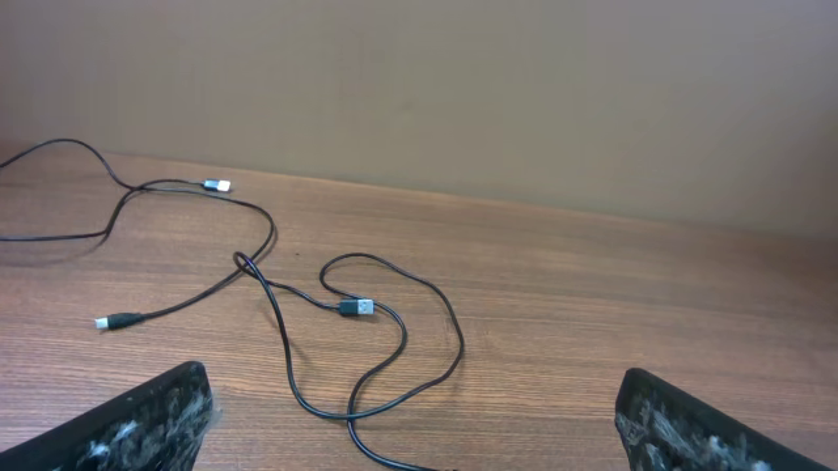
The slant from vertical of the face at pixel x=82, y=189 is 90 deg.
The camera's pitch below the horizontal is 29 deg.
